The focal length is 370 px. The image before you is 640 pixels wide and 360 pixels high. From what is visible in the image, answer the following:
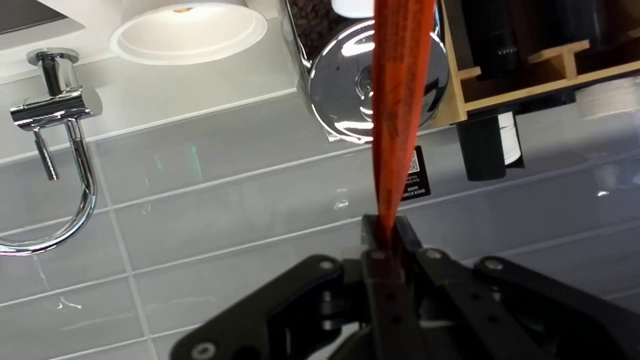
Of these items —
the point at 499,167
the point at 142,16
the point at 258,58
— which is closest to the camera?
the point at 142,16

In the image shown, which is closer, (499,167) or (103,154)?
(499,167)

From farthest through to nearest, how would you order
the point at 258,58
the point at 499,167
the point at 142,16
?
the point at 258,58
the point at 499,167
the point at 142,16

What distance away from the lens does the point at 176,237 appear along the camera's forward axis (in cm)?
51.4

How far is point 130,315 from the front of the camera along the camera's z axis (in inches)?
20.77

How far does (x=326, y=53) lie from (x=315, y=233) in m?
0.274

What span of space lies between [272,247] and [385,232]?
402 millimetres

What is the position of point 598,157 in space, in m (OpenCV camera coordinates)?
(0.375, -0.033, 0.499)

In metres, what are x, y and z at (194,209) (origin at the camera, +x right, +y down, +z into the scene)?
(-0.177, 0.039, 0.510)

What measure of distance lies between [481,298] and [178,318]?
1.730 feet

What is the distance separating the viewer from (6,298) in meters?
0.525

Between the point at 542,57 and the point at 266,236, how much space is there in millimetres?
393

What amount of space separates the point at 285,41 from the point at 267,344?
0.403m

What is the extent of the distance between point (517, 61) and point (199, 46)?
35.2cm

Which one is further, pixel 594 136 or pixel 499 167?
pixel 594 136

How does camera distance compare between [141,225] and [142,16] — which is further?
[141,225]

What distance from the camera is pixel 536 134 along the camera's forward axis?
0.493 m

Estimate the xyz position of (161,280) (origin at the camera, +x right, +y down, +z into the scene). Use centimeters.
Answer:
(-22.8, 14.0, 52.1)

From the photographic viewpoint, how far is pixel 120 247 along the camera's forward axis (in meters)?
0.516

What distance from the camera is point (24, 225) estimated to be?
51.3 centimetres

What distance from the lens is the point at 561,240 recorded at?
1.674ft

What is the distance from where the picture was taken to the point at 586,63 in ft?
1.287

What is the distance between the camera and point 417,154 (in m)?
0.498
